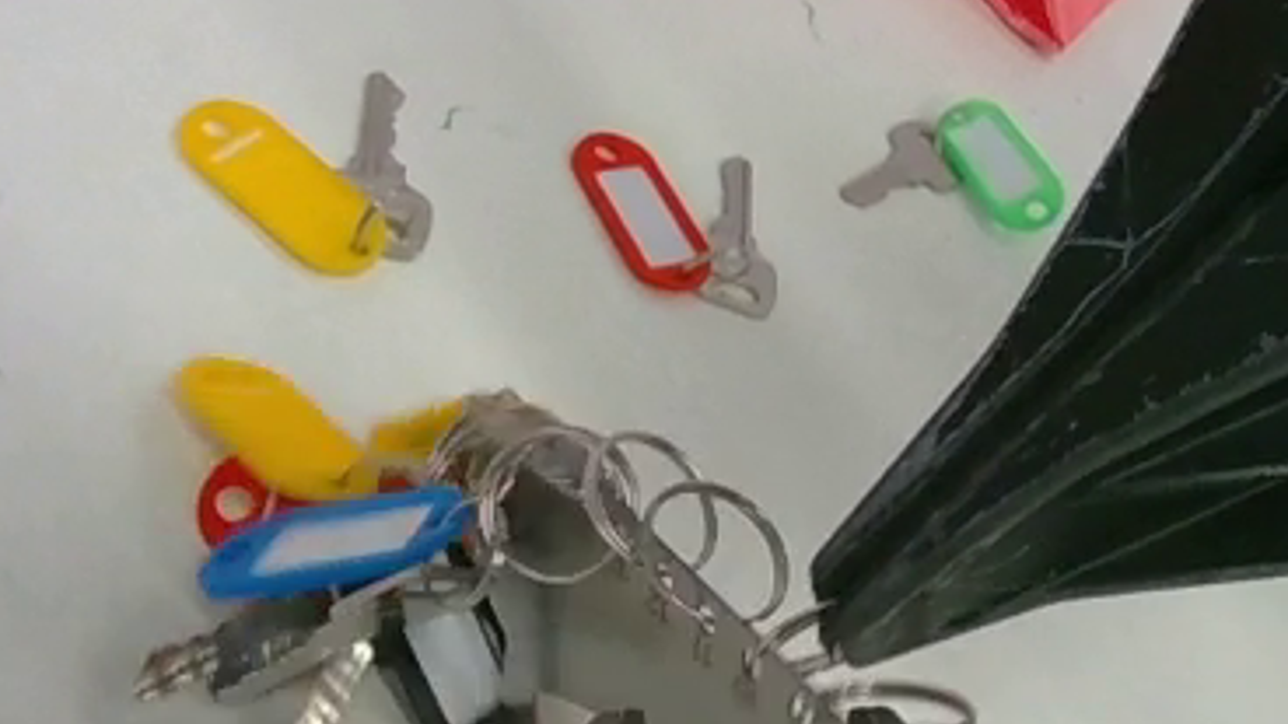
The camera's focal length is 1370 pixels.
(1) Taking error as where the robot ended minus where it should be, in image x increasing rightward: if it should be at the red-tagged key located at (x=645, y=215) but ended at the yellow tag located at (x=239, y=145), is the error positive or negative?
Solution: Negative.
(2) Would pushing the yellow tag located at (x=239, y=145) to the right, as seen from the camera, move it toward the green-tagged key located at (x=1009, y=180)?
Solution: Yes.
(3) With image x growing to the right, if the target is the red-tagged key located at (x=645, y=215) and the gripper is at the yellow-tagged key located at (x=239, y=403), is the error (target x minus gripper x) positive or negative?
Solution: Positive.
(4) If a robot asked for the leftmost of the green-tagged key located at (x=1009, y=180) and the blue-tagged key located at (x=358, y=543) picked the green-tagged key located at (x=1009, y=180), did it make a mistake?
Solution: Yes.
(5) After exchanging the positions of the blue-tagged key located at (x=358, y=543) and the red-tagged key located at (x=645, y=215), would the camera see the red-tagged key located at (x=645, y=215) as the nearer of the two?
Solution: Yes.
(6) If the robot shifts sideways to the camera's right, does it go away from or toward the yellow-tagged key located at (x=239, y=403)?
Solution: Away from.
